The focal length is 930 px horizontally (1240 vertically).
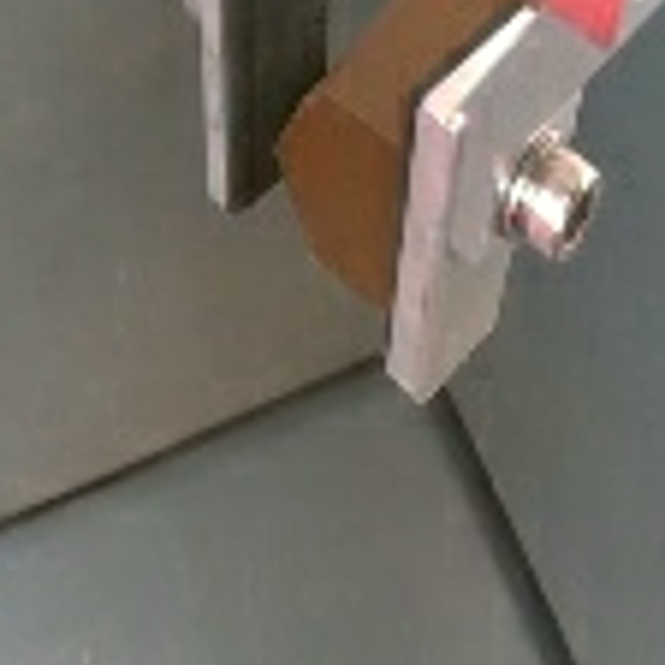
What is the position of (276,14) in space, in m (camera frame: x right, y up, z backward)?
(-0.009, 0.035, -0.140)

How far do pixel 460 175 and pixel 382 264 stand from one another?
0.03 m

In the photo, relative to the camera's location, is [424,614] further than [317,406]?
No

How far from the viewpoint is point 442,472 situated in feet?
1.10

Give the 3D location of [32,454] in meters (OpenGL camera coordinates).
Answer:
(-0.100, -0.031, -0.304)

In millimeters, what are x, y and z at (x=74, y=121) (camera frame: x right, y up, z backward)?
(-82, 50, -297)

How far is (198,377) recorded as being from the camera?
0.32 meters

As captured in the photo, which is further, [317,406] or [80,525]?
[317,406]

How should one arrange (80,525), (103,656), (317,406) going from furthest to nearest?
(317,406) → (80,525) → (103,656)

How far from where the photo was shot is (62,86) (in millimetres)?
294

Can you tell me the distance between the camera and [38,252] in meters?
0.30

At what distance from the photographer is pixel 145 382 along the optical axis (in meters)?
0.32

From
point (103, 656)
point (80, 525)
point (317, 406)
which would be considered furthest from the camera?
point (317, 406)

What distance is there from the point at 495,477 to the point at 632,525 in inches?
1.92

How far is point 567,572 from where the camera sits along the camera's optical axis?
30.2 centimetres

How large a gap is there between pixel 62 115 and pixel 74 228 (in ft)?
0.09

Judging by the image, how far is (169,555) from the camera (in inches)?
12.23

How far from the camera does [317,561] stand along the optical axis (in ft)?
1.03

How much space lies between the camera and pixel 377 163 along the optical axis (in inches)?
5.45

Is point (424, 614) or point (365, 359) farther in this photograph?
point (365, 359)

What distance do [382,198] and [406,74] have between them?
15mm

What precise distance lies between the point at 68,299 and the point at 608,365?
0.18 m
